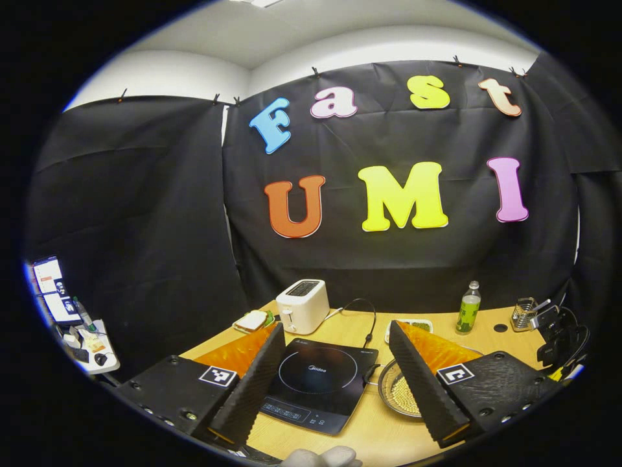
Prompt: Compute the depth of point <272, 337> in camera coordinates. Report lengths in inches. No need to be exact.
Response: approximately 5 in

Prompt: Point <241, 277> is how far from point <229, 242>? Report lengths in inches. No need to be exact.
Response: approximately 9 in

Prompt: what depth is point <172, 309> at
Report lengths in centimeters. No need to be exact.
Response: approximately 79 cm

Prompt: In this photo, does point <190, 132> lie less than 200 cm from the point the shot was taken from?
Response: yes

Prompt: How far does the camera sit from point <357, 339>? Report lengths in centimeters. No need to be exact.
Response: approximately 56 cm

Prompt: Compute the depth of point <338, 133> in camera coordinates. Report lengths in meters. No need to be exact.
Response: approximately 0.79 m

